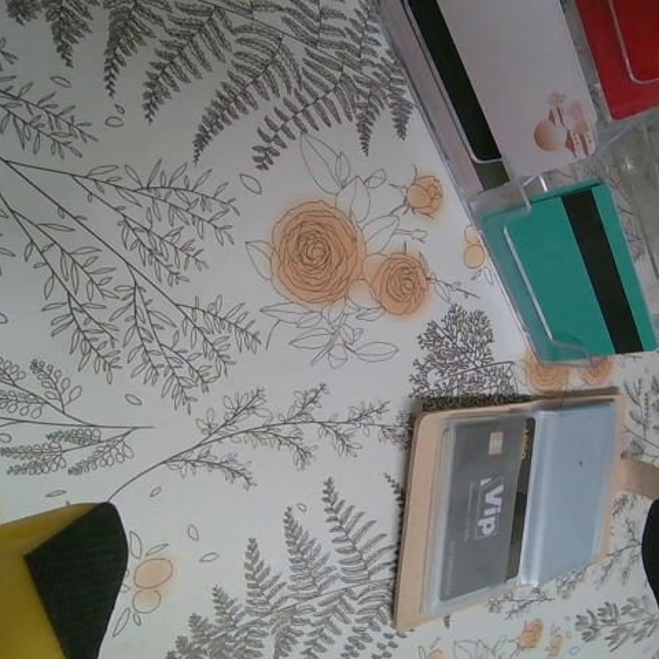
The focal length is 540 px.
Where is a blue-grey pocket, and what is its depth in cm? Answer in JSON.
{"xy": [570, 483], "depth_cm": 29.0}
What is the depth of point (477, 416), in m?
0.252
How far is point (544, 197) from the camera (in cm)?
22.4
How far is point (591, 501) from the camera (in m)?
0.303
